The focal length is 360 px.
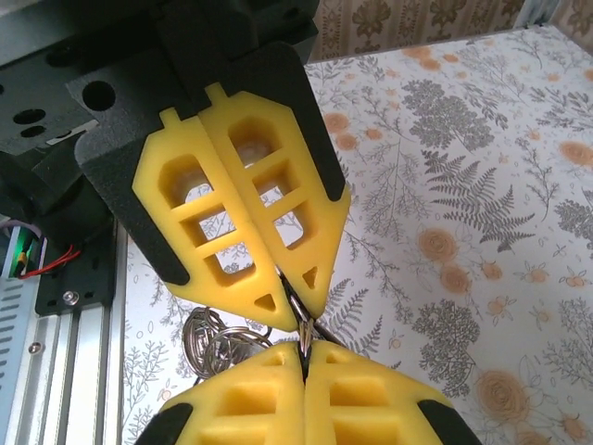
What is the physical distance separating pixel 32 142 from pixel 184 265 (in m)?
0.056

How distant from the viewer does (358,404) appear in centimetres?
7.3

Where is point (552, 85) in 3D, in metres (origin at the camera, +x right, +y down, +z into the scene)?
(0.370, -0.199, 0.521)

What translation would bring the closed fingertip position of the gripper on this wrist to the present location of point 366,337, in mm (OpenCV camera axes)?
(59, 69, 233)

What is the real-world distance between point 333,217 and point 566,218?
16.17 inches

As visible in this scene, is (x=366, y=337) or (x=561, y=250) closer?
(x=366, y=337)

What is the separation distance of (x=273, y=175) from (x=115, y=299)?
33.0cm

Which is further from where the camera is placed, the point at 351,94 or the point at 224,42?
the point at 351,94

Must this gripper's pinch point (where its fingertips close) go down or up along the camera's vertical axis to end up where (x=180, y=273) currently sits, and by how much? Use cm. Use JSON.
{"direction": "up", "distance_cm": 2.4}

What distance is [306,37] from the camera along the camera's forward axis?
11.9cm

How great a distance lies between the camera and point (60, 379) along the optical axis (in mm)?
315

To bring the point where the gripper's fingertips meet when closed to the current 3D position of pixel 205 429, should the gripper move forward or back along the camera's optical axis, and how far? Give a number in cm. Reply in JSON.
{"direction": "back", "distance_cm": 3.6}

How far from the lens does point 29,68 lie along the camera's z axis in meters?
0.069

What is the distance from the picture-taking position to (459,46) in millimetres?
586

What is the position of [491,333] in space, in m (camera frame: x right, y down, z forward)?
(0.174, 0.100, 0.325)

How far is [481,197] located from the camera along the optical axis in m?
0.412

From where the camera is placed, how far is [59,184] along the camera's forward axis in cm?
30.5

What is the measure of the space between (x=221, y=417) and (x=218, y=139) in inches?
2.18

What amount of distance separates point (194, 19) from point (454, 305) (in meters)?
0.338

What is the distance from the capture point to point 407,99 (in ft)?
1.683

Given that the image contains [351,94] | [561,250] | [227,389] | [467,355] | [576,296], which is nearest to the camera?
[227,389]

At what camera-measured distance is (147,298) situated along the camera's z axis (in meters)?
0.354

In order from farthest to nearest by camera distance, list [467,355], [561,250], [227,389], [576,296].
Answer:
1. [561,250]
2. [576,296]
3. [467,355]
4. [227,389]

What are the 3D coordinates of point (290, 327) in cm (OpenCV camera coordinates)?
(-0.2, 2.9, 9.9)

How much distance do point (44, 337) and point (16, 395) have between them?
0.160ft

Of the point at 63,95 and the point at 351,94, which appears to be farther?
the point at 351,94

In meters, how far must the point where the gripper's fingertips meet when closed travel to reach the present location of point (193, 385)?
0.256
